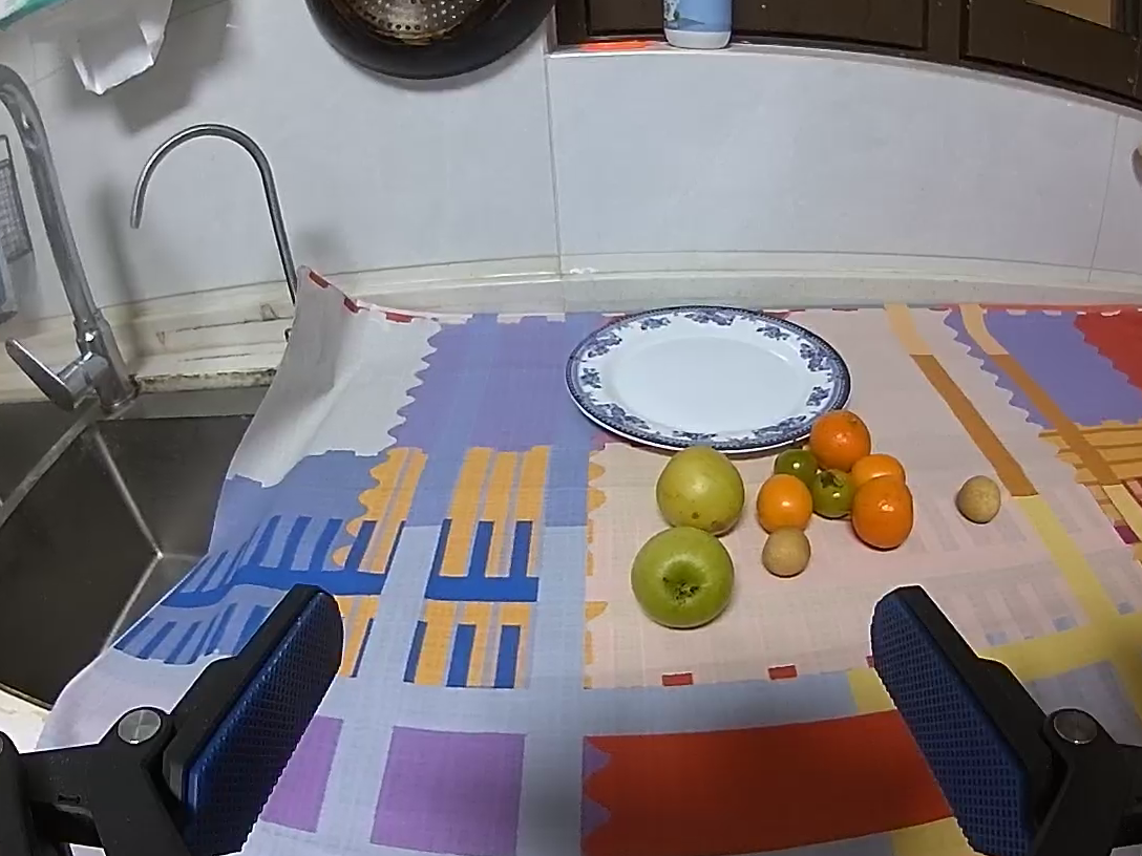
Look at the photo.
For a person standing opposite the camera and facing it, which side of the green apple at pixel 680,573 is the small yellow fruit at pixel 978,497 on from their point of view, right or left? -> Left.
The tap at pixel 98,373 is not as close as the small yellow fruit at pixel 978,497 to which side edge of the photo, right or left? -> Right.
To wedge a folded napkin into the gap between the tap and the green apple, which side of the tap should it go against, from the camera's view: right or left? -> Right.
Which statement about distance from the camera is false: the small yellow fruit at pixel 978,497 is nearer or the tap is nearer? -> The tap is nearer.
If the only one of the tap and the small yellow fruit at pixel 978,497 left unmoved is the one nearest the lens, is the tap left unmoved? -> No.
